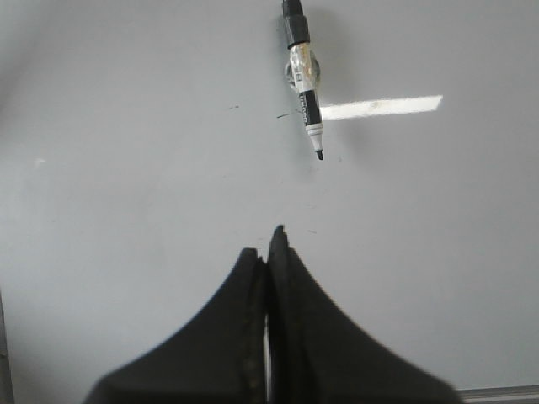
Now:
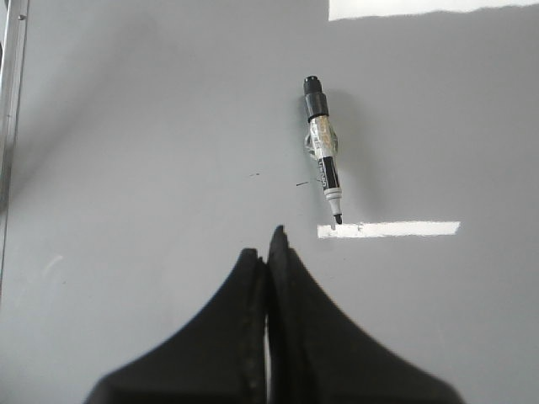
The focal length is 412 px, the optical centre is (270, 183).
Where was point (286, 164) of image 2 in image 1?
[266, 95]
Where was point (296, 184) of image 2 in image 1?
[277, 117]
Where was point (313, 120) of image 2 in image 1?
[294, 49]
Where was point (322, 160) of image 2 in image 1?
[303, 94]
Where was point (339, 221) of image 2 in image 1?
[321, 157]
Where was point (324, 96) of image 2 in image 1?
[305, 19]
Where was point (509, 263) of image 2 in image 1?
[482, 188]
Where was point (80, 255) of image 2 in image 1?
[64, 195]
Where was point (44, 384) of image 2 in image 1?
[50, 312]
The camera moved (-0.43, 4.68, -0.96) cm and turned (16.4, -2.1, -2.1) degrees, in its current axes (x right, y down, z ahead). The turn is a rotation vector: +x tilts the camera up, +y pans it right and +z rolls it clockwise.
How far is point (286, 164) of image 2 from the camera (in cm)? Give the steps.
Same point in image 1: (266, 95)
Lens distortion: small
Corrected for the turn = (266, 95) rotated by (-16.4, 2.1, 2.1) degrees = (282, 214)
Disparity in y = 214 − 164 = 50 px
Pixels from centre = 214 − 183 = 31 px
Depth = (focal length × move down − pixels from centre × move ahead) / disparity = (412 × 4.68 − 31 × (-0.96)) / 50 = (1928.16 − (-29.76)) / 50 = 1957.92 / 50 = 39.2 cm
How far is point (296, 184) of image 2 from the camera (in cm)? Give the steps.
Same point in image 1: (277, 117)
Lens distortion: small
Corrected for the turn = (277, 117) rotated by (-16.4, 2.1, 2.1) degrees = (292, 236)
Disparity in y = 236 − 184 = 52 px
Pixels from centre = 236 − 183 = 53 px
Depth = (focal length × move down − pixels from centre × move ahead) / disparity = (412 × 4.68 − 53 × (-0.96)) / 52 = (1928.16 − (-50.88)) / 52 = 1979.04 / 52 = 38.1 cm
